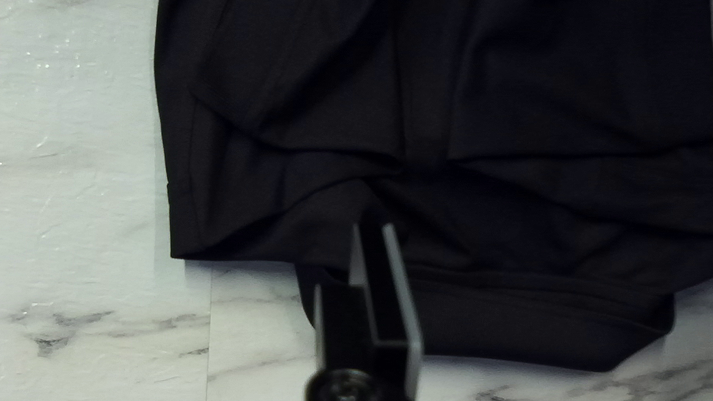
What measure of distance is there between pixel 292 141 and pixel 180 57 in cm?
6.5

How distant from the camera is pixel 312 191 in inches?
14.06

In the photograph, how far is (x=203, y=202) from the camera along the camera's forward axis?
35.3 centimetres

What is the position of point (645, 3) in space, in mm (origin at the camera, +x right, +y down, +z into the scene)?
(142, -97, 404)

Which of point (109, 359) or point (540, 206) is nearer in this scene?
point (109, 359)

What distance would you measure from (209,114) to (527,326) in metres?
0.18

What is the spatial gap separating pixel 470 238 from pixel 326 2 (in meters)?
0.13

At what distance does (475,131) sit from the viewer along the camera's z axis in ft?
1.25

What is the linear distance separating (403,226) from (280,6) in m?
0.12

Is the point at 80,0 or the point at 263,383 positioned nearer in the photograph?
the point at 80,0

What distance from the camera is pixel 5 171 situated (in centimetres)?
34.9

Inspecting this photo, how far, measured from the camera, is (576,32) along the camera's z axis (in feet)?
1.30

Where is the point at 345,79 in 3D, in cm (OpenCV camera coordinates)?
(-0.6, -5.8, 37.8)

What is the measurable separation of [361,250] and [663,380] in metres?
0.36

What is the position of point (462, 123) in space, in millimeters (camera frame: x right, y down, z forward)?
(50, -36, 378)

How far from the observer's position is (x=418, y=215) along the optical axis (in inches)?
15.00

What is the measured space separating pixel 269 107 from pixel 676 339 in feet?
0.86

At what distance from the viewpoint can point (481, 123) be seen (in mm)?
380

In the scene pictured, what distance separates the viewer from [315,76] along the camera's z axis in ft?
1.20

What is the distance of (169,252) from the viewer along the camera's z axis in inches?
14.60
